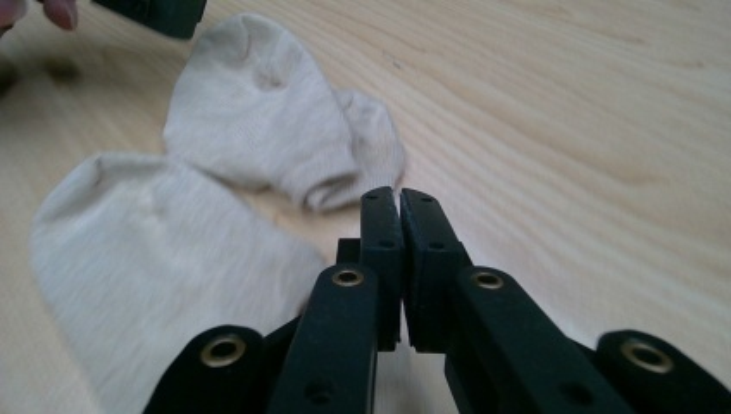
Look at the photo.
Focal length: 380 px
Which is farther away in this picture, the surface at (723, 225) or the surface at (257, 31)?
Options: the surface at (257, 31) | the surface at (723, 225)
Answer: the surface at (257, 31)
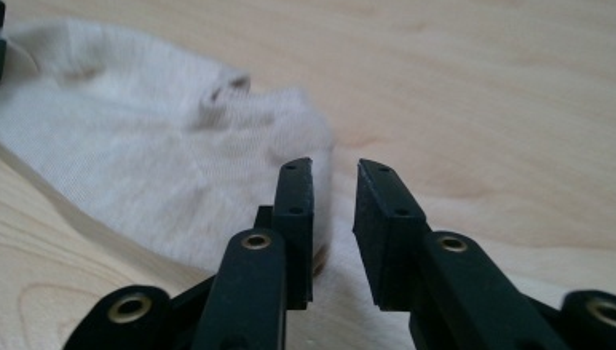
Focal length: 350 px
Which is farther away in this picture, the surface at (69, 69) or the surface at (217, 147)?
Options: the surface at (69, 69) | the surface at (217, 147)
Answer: the surface at (69, 69)
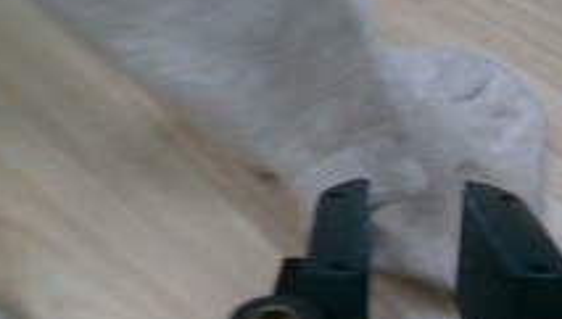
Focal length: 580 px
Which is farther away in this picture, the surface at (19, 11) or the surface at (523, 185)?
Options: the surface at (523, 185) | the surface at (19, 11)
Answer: the surface at (19, 11)
